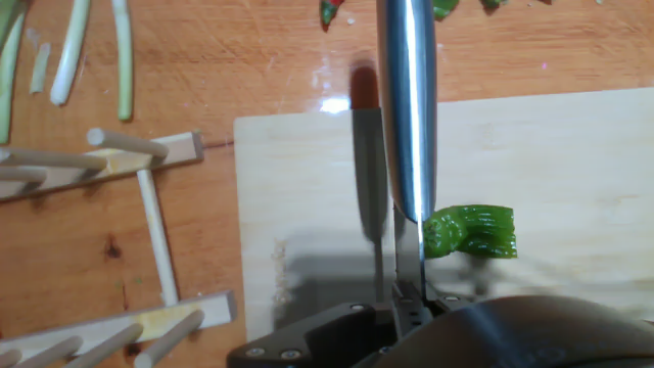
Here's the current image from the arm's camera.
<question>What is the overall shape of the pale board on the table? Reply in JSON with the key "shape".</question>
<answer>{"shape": "rectangular"}</answer>
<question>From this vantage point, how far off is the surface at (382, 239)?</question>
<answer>30.1 centimetres, roughly.</answer>
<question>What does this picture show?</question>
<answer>A gripper holds a shiny metal-handled tool over a pale cutting board with a piece of green vegetable on it, with a wooden peg rack and more vegetable pieces on the table around it.</answer>
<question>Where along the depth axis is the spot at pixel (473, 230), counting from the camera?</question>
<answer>It's roughly 28.2 centimetres from the lens.</answer>
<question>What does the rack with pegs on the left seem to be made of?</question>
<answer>It seems to be made of wood.</answer>
